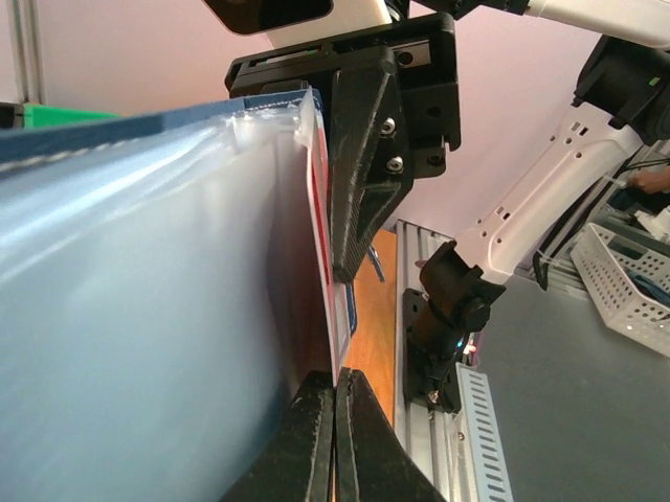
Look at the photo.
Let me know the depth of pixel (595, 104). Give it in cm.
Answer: 38.2 cm.
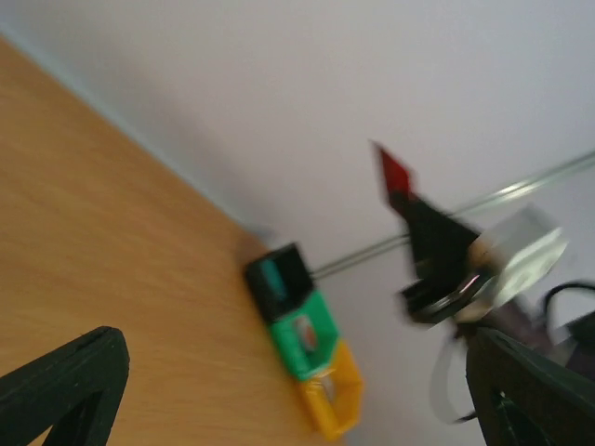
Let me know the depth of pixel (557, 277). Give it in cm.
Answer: 78.2 cm.
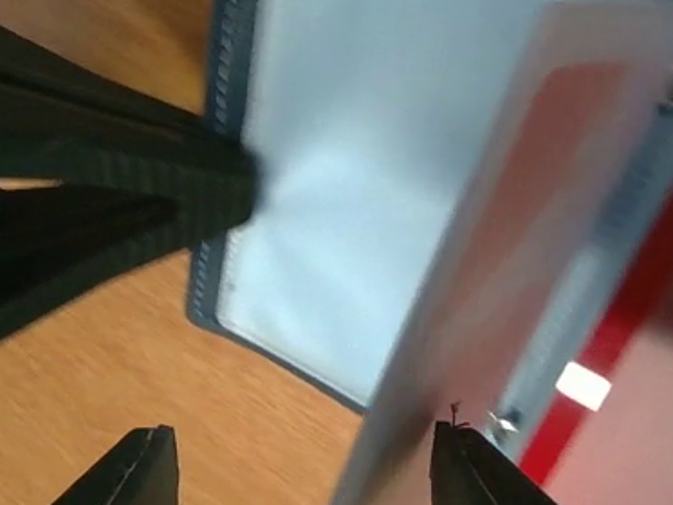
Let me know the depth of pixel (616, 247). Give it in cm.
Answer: 12.1 cm.
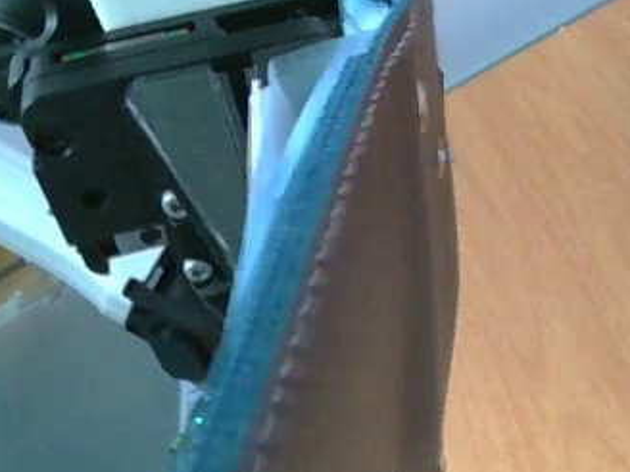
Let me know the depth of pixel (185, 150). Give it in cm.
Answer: 15.1 cm.
